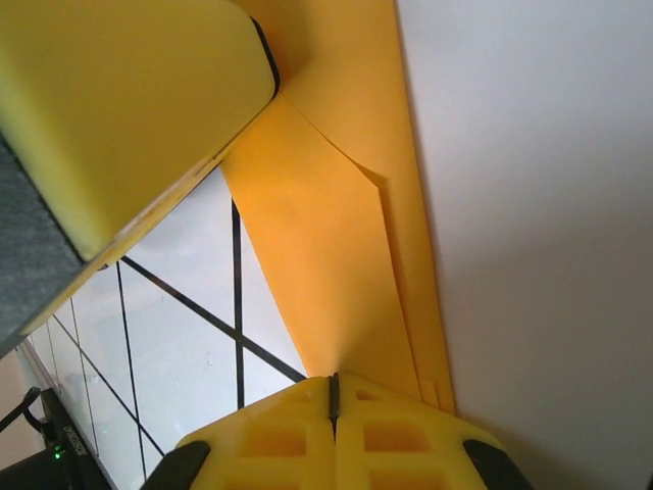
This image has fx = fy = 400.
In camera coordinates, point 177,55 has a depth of 5.4cm.
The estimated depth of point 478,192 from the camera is 6.4cm.
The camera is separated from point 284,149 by 8.8cm.
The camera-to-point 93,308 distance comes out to 23.9cm.
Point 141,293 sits 17.6cm from the camera.
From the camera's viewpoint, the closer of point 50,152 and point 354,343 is point 50,152.
